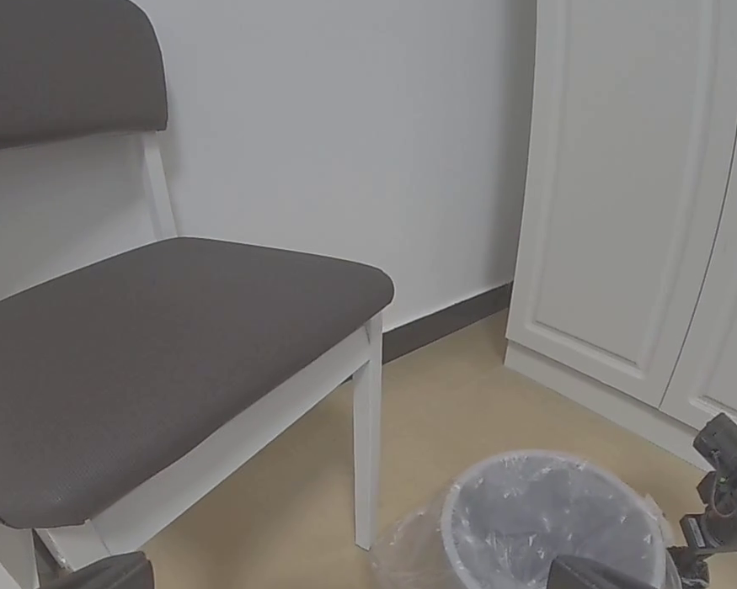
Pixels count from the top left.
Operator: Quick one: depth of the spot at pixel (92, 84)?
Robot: 45.6 cm
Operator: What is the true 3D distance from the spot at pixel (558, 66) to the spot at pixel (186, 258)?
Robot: 77.2 cm
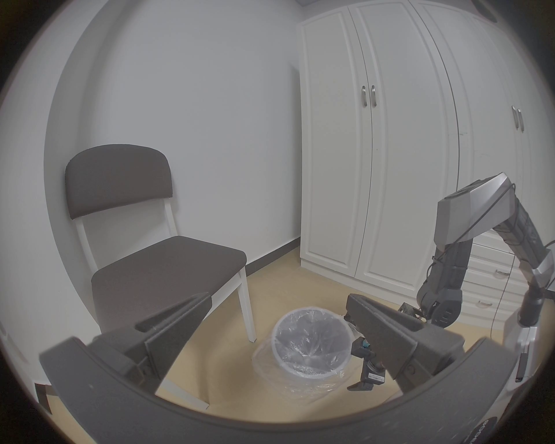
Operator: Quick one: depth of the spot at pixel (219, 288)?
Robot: 31.0 cm
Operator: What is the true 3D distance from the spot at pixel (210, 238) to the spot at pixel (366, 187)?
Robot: 82.6 cm
